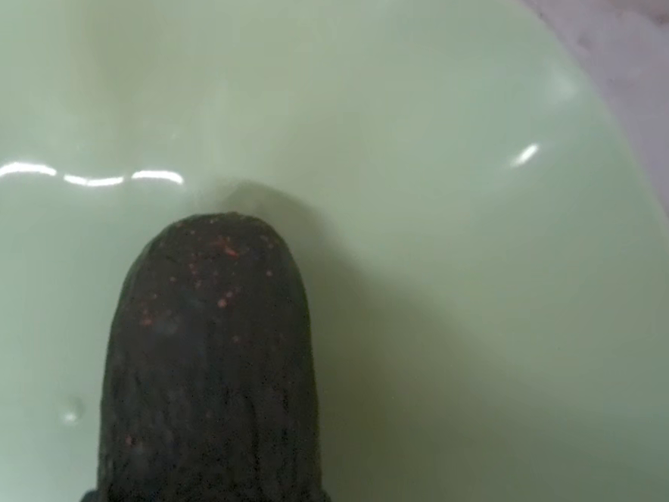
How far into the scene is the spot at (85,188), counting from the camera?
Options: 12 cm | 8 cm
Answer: 12 cm
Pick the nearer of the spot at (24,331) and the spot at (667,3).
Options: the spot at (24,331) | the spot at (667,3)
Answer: the spot at (24,331)
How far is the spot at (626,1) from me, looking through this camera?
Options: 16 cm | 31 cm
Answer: 16 cm
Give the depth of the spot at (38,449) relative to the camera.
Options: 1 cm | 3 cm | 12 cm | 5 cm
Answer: 12 cm
